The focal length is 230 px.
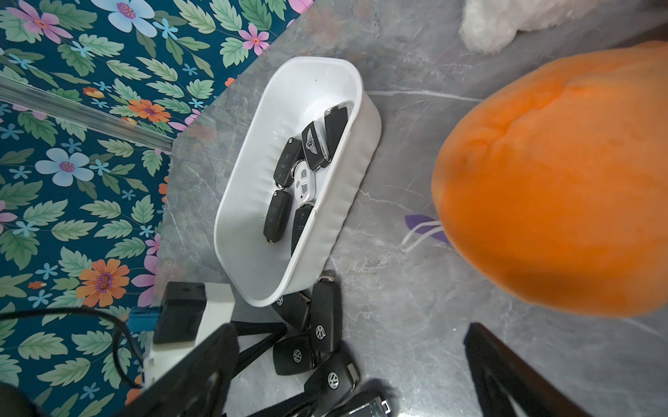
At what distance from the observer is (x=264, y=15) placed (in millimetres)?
434

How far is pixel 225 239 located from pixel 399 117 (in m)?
0.25

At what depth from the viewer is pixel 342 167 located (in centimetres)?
21.5

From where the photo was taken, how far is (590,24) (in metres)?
0.17

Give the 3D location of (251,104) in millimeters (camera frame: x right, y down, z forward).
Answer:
(-174, -177, 447)

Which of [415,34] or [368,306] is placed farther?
[415,34]

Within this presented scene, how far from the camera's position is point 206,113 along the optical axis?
566 mm

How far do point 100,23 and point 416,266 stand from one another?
0.66 meters

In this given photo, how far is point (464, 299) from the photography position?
0.18 metres

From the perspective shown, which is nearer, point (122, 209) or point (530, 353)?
point (530, 353)

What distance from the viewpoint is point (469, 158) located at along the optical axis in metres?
0.11

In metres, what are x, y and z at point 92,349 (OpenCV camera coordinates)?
(-0.576, 0.314, 0.538)

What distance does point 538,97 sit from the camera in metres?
0.10

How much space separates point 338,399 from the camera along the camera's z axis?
0.693ft

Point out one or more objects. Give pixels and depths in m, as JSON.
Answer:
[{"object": "orange plush", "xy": [556, 181], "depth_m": 0.092}]

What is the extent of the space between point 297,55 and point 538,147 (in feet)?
1.28

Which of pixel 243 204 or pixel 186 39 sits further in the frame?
pixel 186 39

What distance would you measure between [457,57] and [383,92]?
0.08 m
